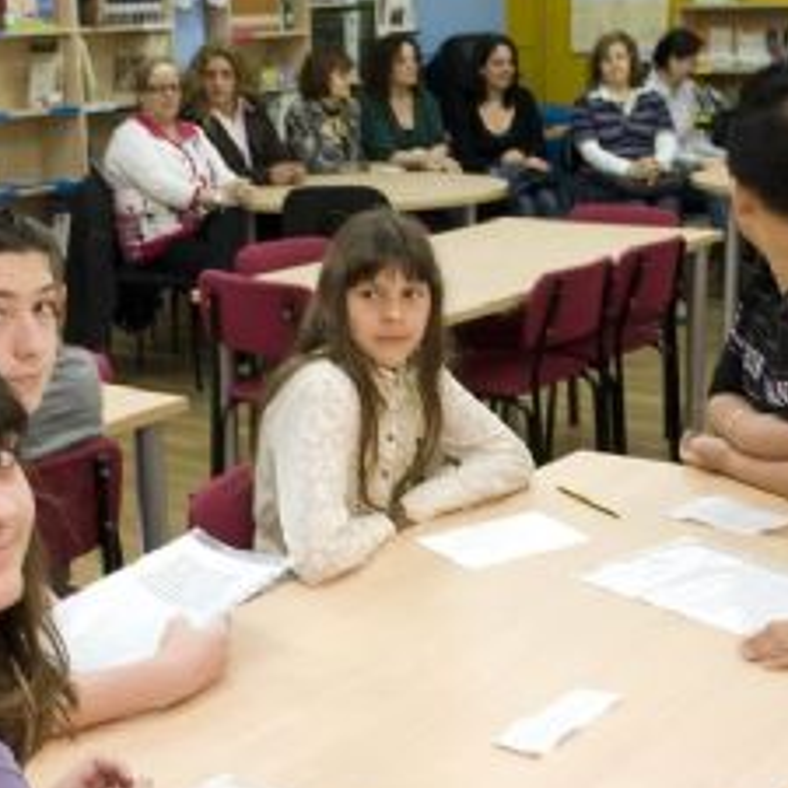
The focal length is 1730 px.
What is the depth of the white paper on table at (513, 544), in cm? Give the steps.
Edges: (420, 542), (585, 535)
Physical size ≈ 23.5 cm
Size in the image = √((585 - 420)² + (542 - 535)²) = 165 px
Depth = focal length · physical size / size in the image = 1730 · 23.5 / 165 = 246.4 cm
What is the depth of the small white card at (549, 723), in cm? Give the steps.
Edges: (506, 752), (612, 692)
Physical size ≈ 12.9 cm
Size in the image = √((612 - 506)² + (752 - 692)²) = 122 px
Depth = focal length · physical size / size in the image = 1730 · 12.9 / 122 = 182.9 cm
